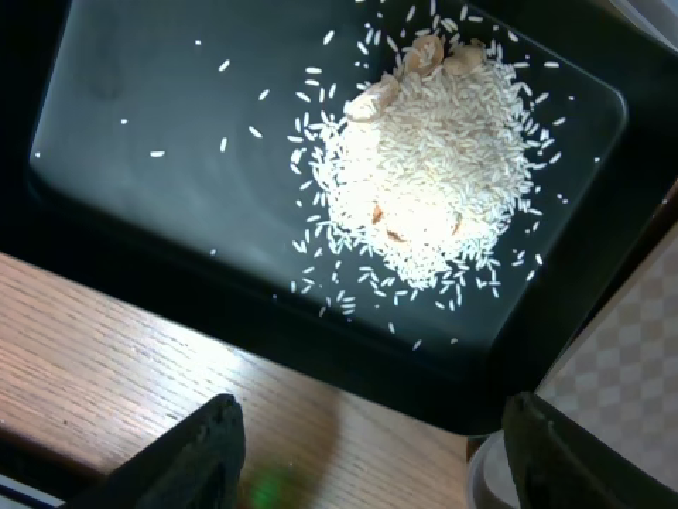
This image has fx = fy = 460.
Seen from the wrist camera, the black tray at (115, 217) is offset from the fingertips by 4.9in left.
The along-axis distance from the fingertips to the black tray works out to 5.4in.
